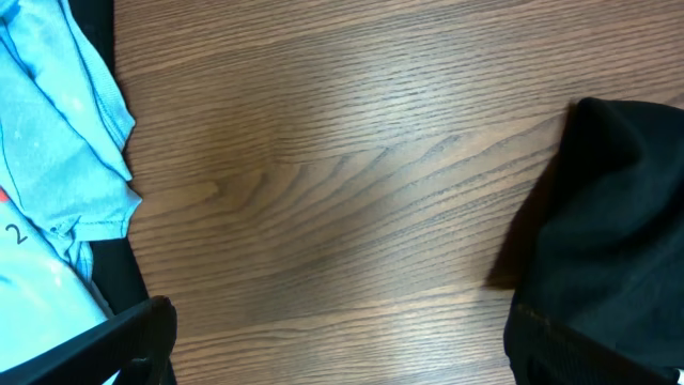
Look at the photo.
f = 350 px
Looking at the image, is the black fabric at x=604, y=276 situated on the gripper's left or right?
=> right
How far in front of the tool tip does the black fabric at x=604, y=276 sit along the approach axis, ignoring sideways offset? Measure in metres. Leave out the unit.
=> 0.11
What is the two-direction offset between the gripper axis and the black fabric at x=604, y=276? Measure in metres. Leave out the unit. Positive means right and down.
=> [0.18, 0.08]
